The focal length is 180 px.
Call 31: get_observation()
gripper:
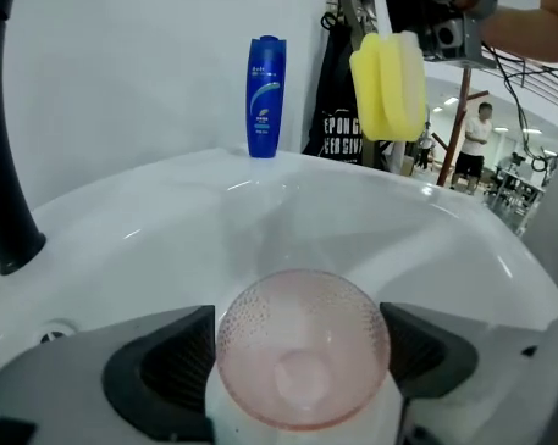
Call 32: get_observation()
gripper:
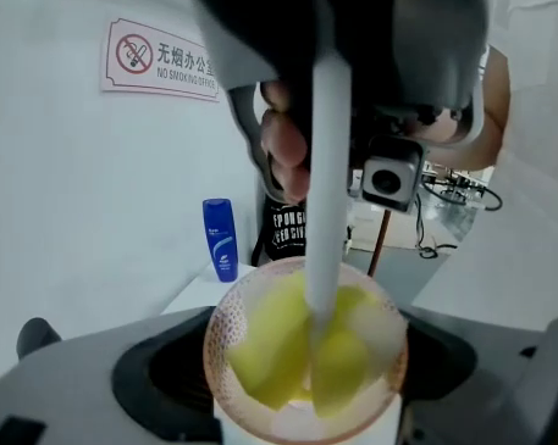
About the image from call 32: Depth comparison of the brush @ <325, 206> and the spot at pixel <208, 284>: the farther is the spot at pixel <208, 284>.
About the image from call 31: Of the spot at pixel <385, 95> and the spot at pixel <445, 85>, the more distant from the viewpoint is the spot at pixel <445, 85>.
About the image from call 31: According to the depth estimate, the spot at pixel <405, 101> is 10.1 cm from the camera.
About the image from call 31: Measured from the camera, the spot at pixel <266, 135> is 26.1 cm away.
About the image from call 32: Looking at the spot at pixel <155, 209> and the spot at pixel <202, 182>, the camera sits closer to the spot at pixel <155, 209>.
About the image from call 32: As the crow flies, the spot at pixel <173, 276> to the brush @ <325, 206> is 38.5 cm.
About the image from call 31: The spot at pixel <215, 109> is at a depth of 26.2 cm.
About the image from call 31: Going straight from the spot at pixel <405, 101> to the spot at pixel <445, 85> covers 563.3 cm.
